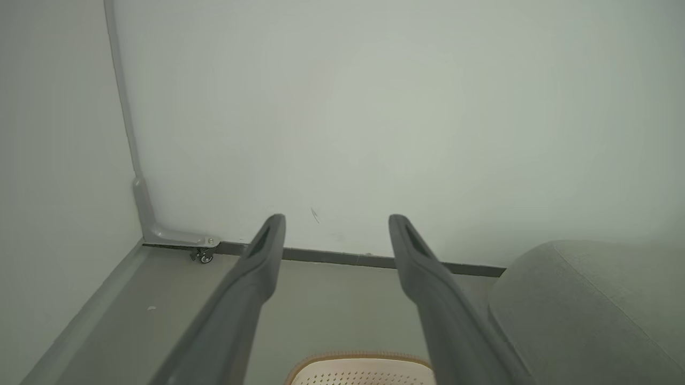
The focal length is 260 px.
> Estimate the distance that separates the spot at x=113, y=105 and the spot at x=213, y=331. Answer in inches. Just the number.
29.5
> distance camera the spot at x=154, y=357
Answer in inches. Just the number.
20.7
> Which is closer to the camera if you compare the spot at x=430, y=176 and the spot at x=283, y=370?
spot at x=283, y=370
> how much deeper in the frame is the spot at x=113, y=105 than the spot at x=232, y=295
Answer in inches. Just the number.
19.4
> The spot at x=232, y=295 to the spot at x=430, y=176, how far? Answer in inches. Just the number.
29.7
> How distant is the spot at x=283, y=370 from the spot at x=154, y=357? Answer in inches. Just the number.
10.9
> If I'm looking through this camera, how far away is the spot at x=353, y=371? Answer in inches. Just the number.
18.5
